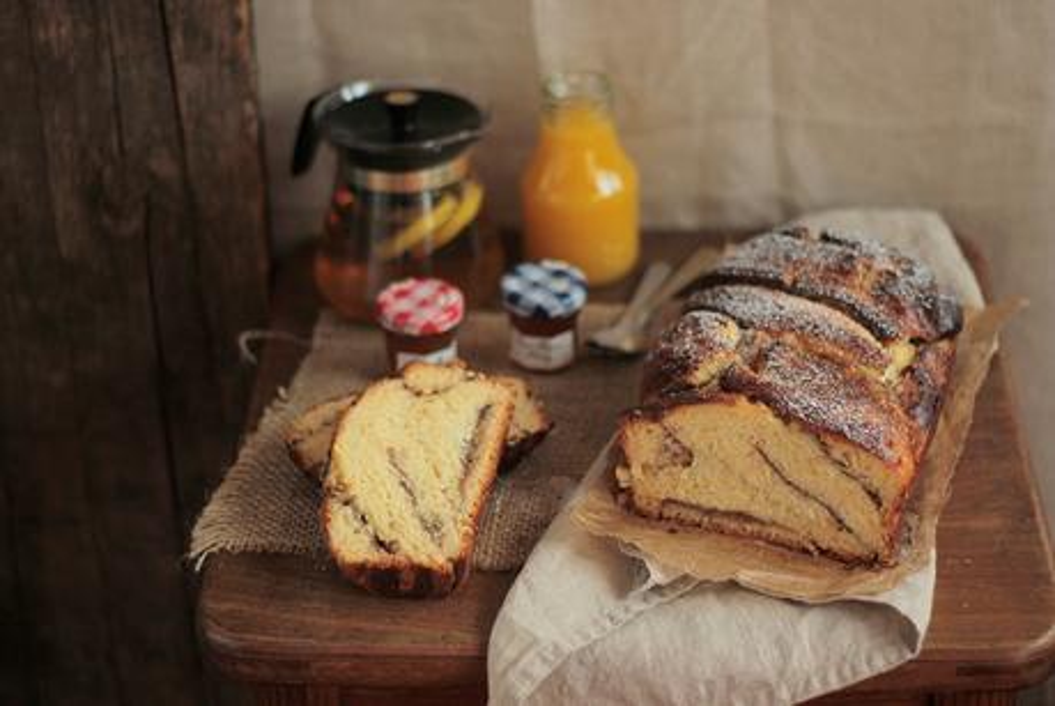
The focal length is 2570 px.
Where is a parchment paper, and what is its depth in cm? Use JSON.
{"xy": [796, 564], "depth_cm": 151.9}
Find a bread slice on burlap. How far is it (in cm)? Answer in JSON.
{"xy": [329, 412], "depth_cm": 165.2}
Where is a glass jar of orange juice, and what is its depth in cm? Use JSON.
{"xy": [580, 182], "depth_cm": 180.8}
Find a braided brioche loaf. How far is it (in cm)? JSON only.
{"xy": [796, 394], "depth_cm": 152.8}
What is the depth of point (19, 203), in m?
1.83
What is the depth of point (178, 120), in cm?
179.2
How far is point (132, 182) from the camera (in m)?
1.82
